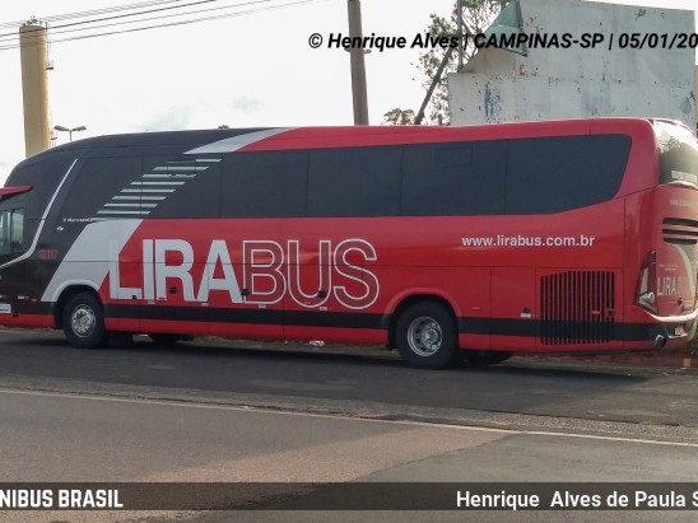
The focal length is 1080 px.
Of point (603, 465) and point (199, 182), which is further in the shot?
point (199, 182)

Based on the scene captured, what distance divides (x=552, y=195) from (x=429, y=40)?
21140 mm

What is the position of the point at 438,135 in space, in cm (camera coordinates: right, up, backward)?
(130, 183, -1571)

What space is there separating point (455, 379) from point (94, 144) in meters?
8.16

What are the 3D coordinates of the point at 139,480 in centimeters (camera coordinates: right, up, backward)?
(-155, -162, -797)

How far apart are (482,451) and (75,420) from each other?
410 cm

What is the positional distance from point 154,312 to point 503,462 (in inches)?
410

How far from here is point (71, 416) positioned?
1089 centimetres

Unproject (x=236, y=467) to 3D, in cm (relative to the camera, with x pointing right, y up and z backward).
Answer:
(-88, -161, -844)

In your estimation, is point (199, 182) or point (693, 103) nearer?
point (199, 182)

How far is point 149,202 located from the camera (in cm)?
1800

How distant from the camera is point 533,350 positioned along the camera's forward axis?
14840mm

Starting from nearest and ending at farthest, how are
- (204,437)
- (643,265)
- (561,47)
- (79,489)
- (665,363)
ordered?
(79,489), (204,437), (643,265), (665,363), (561,47)

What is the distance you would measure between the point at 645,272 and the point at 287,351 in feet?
22.3

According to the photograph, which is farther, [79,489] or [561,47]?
[561,47]

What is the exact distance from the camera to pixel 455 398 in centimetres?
1251

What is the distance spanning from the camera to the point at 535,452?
9.10 m

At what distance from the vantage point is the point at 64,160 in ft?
62.4

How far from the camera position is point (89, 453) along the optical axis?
895 centimetres

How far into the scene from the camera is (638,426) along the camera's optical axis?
10.6 metres

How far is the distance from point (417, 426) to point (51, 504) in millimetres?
4137

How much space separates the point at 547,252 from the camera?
14654 mm

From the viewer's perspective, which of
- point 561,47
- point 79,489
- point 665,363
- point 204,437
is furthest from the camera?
point 561,47
